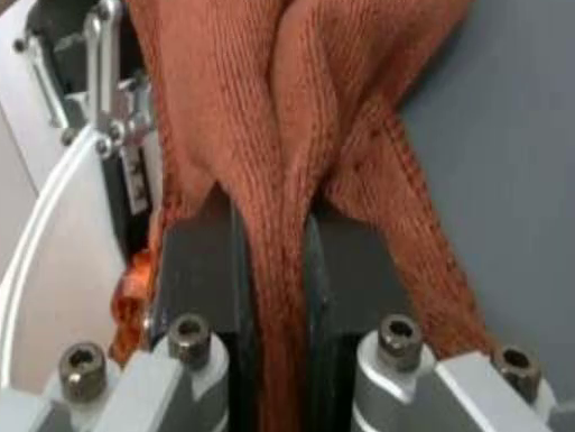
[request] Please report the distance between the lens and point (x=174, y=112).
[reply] 14 centimeters
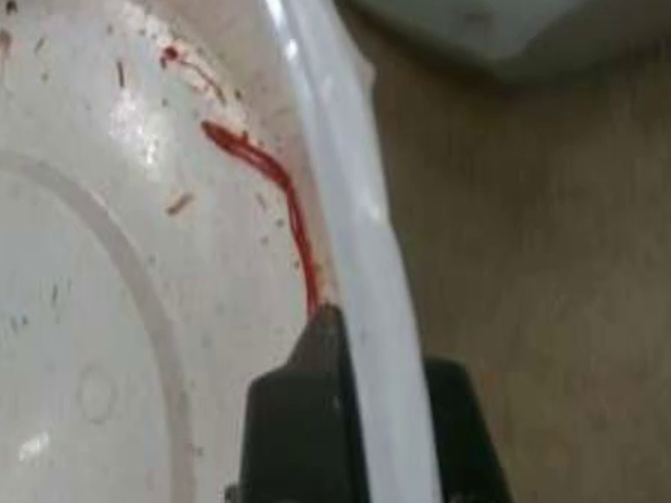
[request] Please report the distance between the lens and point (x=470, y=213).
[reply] 76 centimeters
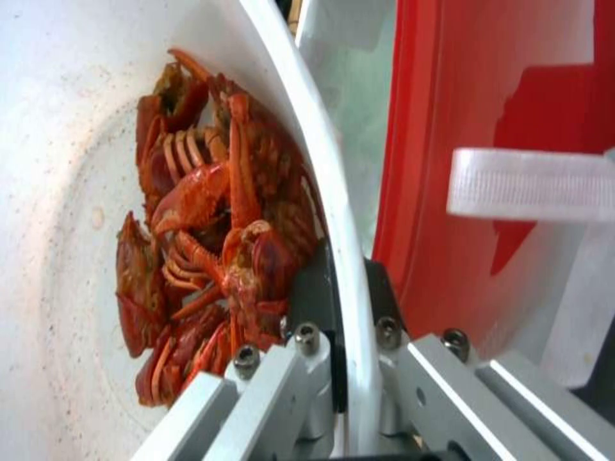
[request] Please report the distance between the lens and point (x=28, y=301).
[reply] 19 centimeters
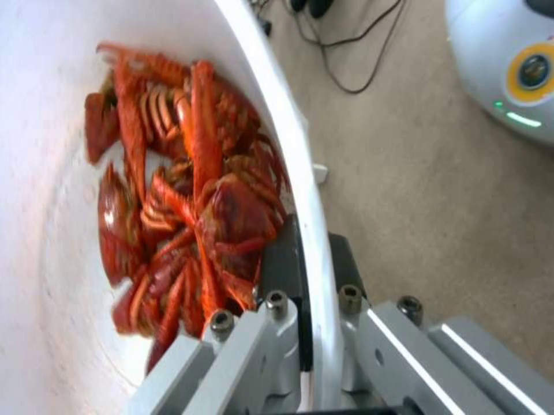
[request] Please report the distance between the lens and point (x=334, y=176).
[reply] 113 centimeters
